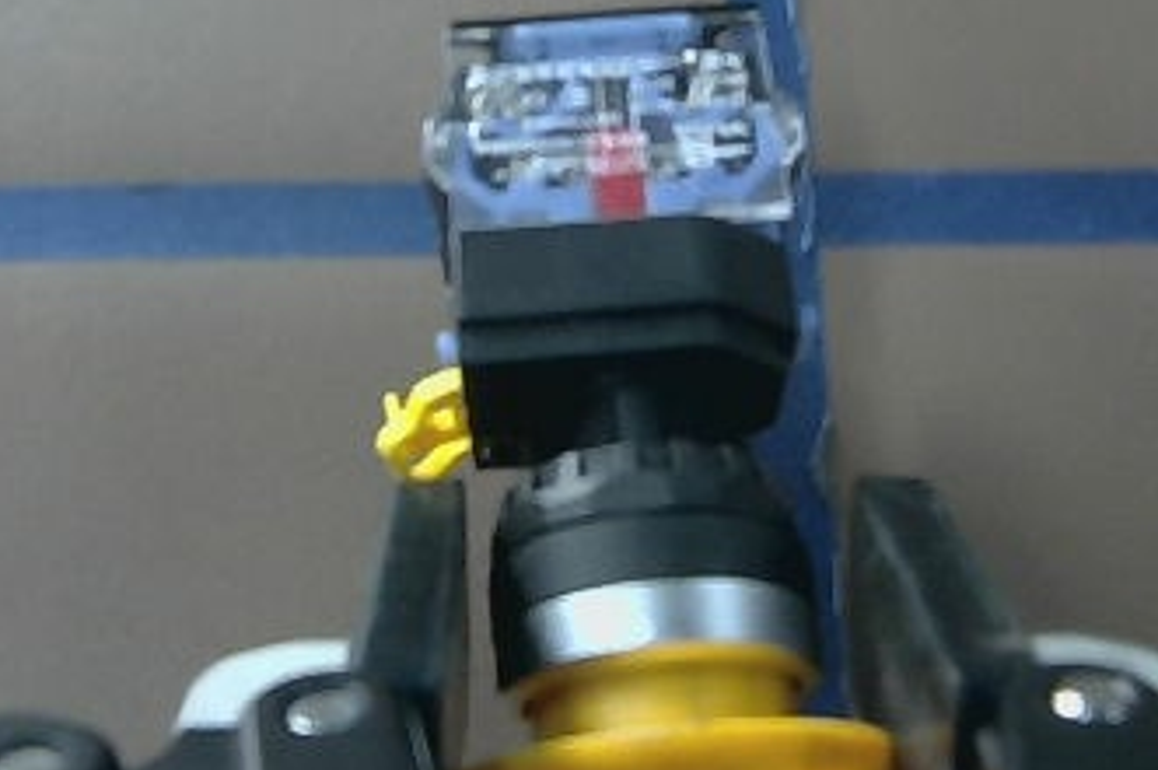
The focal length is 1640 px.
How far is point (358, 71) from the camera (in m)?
0.196
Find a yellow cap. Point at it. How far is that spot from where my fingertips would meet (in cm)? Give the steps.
Where the fingertips would meet: pixel (664, 588), depth ≈ 15.9 cm
Yellow cap: pixel (676, 757), depth ≈ 13.0 cm
Forward = object depth − fingertip depth = 13.0 − 15.9 = -2.9 cm
Right of the fingertips ≈ -0.1 cm
Down from the fingertips ≈ 0.6 cm
Straight-line distance = √(forward² + right² + down²) = √((-2.9)² + (-0.1)² + 0.6²) = 3.0 cm
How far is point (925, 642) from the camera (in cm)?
12.7
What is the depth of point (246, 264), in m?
0.187
